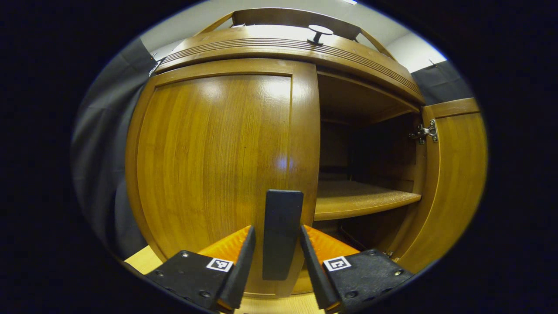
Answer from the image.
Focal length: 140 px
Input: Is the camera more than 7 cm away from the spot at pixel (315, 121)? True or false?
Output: True
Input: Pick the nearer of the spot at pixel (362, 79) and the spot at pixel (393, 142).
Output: The spot at pixel (362, 79)
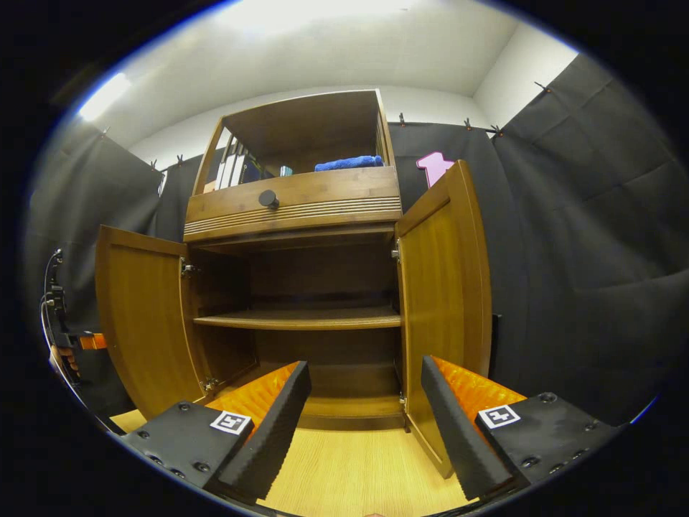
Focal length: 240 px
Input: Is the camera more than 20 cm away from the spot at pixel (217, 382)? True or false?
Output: True
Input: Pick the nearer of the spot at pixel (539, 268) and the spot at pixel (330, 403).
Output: The spot at pixel (330, 403)
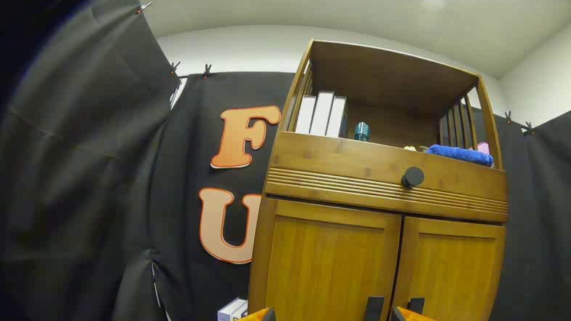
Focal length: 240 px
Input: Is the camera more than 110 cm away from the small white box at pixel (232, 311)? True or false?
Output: False
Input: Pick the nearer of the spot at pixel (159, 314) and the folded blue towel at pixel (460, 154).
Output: The folded blue towel at pixel (460, 154)
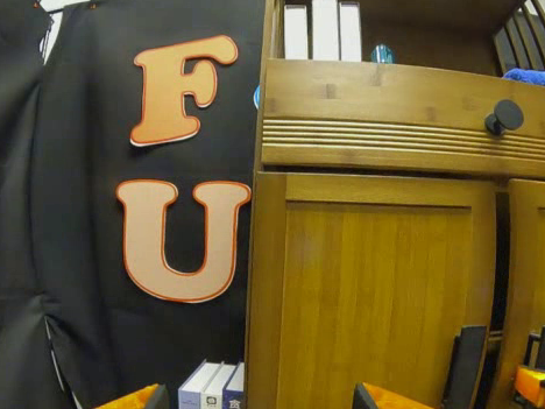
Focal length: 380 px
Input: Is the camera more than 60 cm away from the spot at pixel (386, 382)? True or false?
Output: False
